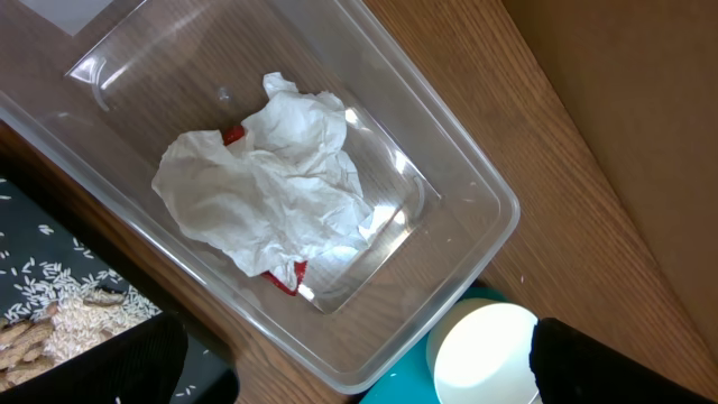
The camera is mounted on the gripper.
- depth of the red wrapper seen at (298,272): 27.7 cm
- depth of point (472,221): 31.7 cm
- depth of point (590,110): 36.3 cm
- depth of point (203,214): 23.8 cm
